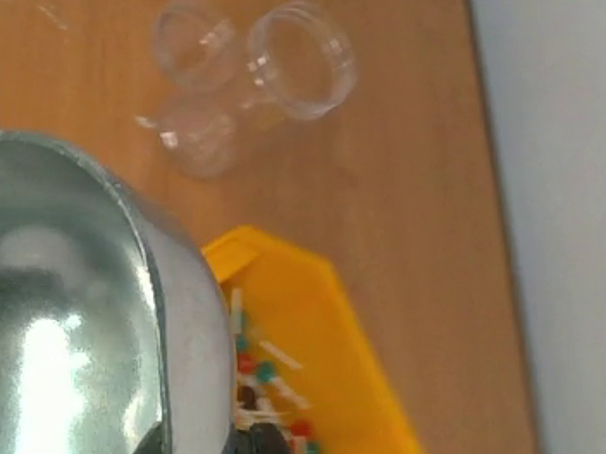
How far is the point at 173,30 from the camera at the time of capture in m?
0.461

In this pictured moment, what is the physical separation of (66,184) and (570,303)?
2.032 feet

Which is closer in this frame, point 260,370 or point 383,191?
point 260,370

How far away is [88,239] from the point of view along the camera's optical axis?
104 millimetres

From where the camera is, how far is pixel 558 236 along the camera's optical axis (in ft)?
2.179

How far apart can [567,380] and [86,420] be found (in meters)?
0.601

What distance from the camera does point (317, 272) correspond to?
386mm

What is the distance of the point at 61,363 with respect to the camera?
0.111 m

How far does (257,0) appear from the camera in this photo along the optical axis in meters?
0.526

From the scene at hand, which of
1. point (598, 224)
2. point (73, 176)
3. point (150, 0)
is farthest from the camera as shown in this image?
point (598, 224)

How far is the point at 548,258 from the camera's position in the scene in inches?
26.30

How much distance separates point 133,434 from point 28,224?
3.7 cm

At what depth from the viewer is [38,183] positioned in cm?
9.5

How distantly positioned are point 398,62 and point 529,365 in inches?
12.13

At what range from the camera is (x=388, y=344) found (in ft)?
1.702

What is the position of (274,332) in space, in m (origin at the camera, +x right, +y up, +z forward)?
(-0.018, -0.066, 0.421)

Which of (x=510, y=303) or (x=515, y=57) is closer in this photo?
(x=510, y=303)

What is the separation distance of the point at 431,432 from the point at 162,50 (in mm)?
342

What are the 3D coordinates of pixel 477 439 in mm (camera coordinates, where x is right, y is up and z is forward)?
(137, -169, 558)

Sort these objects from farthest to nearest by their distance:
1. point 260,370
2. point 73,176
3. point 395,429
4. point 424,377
point 424,377
point 260,370
point 395,429
point 73,176

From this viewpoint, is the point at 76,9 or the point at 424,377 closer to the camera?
the point at 76,9

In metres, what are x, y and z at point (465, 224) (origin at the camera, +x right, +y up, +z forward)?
(0.143, 0.002, 0.626)

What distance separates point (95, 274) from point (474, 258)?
0.546 meters
